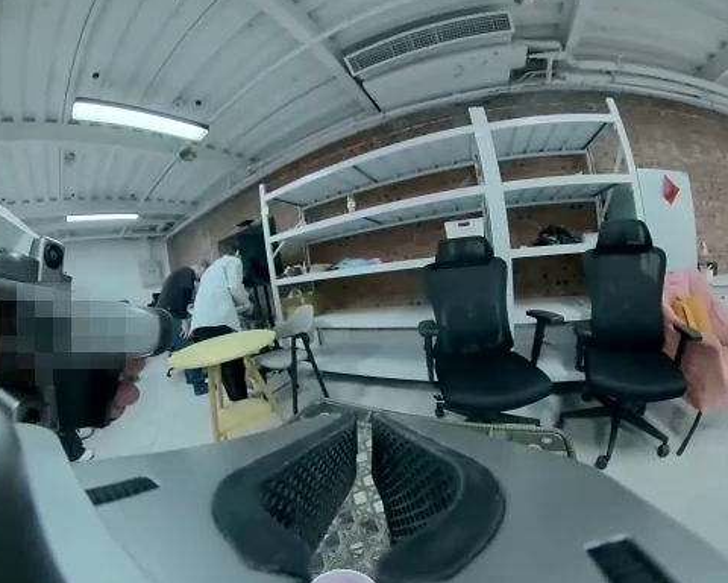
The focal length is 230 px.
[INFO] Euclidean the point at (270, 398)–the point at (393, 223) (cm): 175.0
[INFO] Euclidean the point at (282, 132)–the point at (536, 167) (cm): 270.5
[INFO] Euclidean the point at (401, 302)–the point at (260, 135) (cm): 257.8
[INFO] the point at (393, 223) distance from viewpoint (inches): 82.7
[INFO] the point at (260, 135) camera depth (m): 2.364
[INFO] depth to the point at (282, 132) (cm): 240.3
